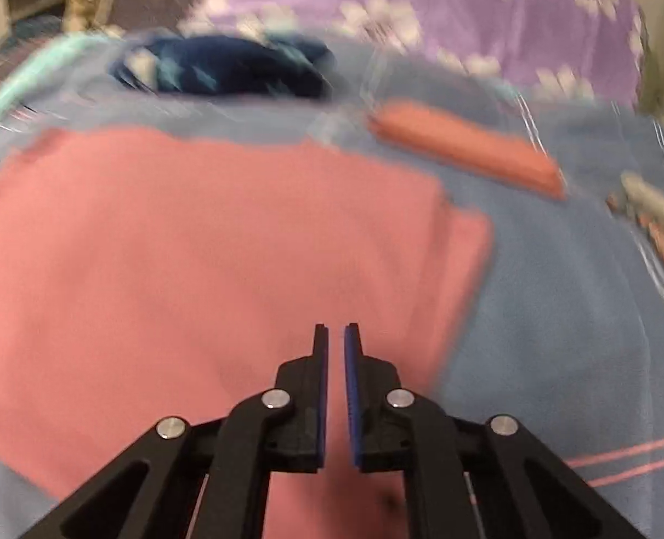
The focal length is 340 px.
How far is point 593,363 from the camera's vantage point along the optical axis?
0.148 meters

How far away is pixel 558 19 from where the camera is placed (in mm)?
627

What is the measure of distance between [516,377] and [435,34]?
93.4cm

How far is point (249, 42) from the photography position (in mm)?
320

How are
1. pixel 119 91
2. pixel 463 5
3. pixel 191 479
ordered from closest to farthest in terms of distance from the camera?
pixel 191 479 → pixel 119 91 → pixel 463 5

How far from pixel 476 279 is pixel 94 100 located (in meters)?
0.561

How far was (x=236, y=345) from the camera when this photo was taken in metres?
0.156

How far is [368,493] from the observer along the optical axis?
0.117 meters

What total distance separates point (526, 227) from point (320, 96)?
355 mm

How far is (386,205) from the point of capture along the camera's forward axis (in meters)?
0.220

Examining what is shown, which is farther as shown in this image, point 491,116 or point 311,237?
point 491,116

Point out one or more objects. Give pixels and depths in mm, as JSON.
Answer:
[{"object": "bed", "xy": [578, 338], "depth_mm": 160}]

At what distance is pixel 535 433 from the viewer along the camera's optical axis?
0.131 meters

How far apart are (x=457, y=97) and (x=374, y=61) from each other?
0.167m

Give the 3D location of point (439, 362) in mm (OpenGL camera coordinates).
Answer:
(52, -46, -155)

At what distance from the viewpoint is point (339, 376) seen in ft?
0.490

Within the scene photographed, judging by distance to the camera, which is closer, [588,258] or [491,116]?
[588,258]

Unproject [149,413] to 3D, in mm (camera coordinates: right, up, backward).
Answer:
(-83, -68, -129)
